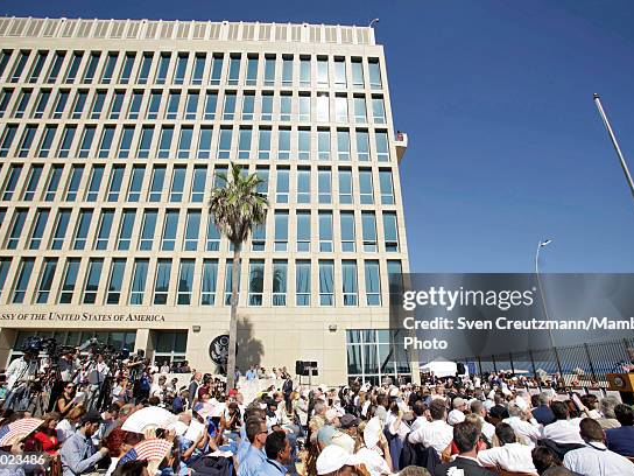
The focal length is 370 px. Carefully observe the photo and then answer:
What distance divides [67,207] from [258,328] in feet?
59.5

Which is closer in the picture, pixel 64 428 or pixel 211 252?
pixel 64 428

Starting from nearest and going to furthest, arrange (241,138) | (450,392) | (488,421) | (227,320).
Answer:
(488,421) → (450,392) → (227,320) → (241,138)

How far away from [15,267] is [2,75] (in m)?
19.3

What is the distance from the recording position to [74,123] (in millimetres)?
32329

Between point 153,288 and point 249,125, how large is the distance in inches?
625

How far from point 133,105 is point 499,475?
3790cm

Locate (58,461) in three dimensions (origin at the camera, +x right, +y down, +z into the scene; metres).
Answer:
(-3.90, 3.38, 5.62)

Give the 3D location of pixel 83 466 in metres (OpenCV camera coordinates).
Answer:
(-3.59, 3.51, 5.71)

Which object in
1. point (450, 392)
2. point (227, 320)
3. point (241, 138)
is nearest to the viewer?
point (450, 392)

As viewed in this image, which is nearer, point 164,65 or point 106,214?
point 106,214

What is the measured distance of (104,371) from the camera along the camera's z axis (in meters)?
14.9

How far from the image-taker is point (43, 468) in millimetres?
5183

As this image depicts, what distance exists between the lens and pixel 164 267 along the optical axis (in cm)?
2807

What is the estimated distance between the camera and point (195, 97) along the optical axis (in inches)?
1337

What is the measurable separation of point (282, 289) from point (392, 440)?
2116 centimetres

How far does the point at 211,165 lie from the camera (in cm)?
3095

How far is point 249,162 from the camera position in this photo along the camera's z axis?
31.2 metres

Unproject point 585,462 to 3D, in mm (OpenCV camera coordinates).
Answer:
(2869, 2394, 3833)

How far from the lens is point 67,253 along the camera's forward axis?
27944mm

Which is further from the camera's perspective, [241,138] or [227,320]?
[241,138]

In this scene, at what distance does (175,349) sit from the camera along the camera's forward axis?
87.7 ft

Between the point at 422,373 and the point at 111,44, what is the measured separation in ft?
132
